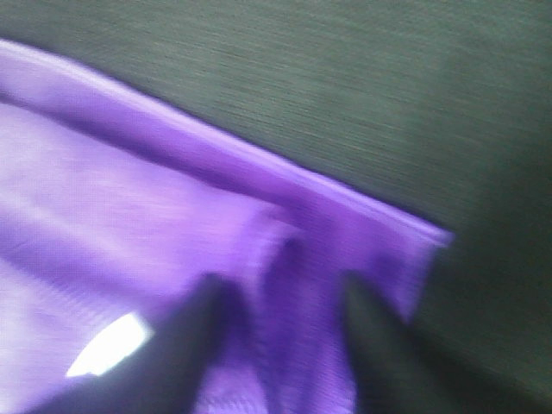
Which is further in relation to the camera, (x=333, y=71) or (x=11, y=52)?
(x=11, y=52)

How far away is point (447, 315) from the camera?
138mm

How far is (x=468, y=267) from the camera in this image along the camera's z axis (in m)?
0.136

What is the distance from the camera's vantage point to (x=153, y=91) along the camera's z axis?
15.7cm

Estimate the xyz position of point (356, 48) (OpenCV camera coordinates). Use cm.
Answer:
(2.6, -4.6, 14.1)

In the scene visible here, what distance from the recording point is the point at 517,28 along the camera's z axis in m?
0.130

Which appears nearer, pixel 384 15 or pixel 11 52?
pixel 384 15

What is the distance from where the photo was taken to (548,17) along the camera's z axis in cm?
12.9

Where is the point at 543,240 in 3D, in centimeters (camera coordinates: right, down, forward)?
(8.1, 1.4, 13.1)

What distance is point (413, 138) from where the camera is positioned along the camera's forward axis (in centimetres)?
13.8

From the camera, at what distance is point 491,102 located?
0.132m

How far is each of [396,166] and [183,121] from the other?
76 millimetres

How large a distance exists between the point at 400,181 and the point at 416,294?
0.037m

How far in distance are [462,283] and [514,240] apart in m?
0.020

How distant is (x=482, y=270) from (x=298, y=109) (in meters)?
0.077

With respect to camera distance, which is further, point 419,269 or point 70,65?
point 70,65

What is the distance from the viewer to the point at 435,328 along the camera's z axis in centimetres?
13.9
